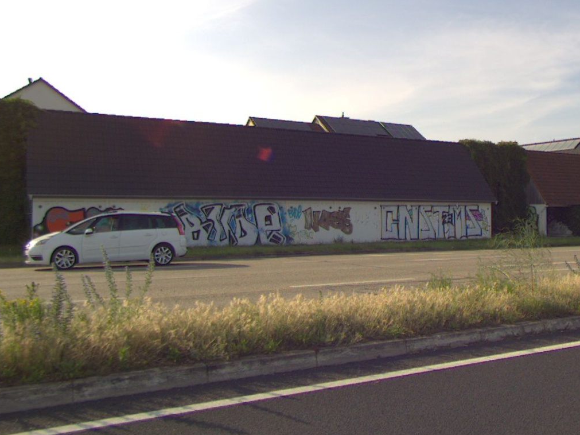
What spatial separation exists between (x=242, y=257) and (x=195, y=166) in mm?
11504

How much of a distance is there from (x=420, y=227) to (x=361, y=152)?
229 inches

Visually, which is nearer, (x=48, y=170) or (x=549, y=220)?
(x=48, y=170)

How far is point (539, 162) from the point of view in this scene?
135 ft

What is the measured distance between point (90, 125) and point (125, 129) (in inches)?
61.5

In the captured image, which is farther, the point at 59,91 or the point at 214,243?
the point at 59,91

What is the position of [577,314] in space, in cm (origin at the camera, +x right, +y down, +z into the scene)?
(358, 116, 671)

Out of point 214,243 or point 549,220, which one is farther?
point 549,220

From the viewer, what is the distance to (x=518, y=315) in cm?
651

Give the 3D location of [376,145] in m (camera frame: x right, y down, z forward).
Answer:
(5.58, -4.43, 35.69)

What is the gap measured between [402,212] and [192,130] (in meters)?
13.2

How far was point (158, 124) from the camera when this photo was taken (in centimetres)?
3053

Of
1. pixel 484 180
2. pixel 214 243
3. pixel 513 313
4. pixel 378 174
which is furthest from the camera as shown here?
pixel 484 180

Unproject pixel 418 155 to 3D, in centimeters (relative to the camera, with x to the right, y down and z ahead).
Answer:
(857, -393, 3674)

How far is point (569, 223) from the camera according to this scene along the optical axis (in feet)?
132

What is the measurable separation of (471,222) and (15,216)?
2610 centimetres

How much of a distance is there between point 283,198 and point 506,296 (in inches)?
963

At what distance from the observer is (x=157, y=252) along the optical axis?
18228 millimetres

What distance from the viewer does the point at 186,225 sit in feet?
61.3

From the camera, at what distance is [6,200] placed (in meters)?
27.5

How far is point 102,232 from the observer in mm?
17536

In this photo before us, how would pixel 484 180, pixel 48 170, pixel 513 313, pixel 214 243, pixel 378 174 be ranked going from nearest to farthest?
pixel 513 313, pixel 214 243, pixel 48 170, pixel 378 174, pixel 484 180

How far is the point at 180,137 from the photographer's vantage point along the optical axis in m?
30.5
